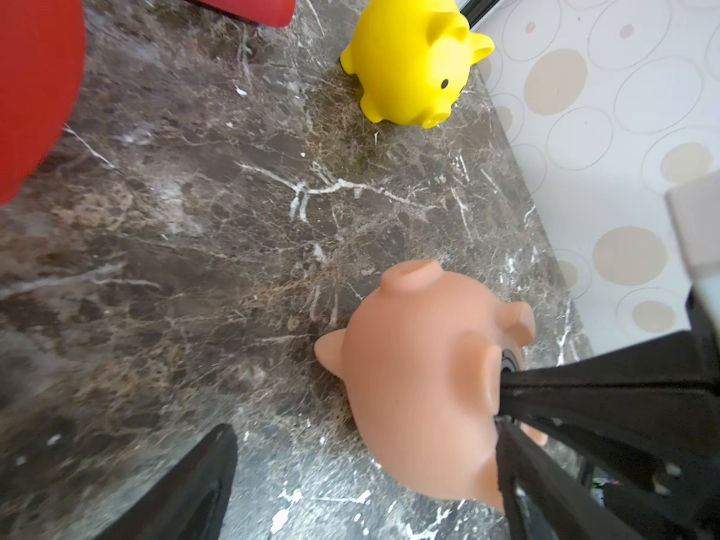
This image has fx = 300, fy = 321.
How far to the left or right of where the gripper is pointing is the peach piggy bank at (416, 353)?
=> That's 0.9 inches right.
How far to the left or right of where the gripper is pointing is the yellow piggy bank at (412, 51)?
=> That's 1.6 inches right.
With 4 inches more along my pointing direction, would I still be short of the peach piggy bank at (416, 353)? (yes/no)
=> No
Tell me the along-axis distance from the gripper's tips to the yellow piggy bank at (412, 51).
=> The yellow piggy bank at (412, 51): 9.4 inches.
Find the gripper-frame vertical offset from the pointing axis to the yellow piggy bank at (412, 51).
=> Should be 5.0 inches up.
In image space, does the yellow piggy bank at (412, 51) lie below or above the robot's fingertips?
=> In the image, the yellow piggy bank at (412, 51) is above the robot's fingertips.
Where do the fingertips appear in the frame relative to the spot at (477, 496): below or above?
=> In the frame, the fingertips are above the spot at (477, 496).
